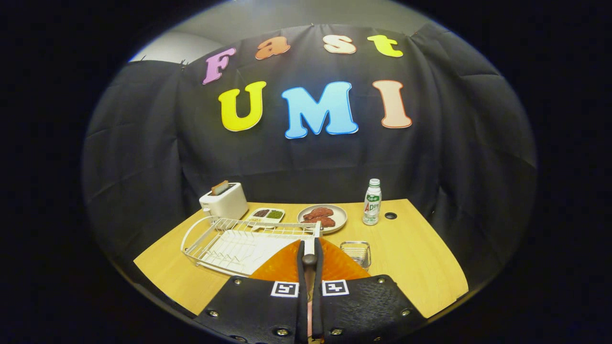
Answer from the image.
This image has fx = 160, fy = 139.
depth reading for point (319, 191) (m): 0.798
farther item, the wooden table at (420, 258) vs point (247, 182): point (247, 182)
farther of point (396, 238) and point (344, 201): point (344, 201)
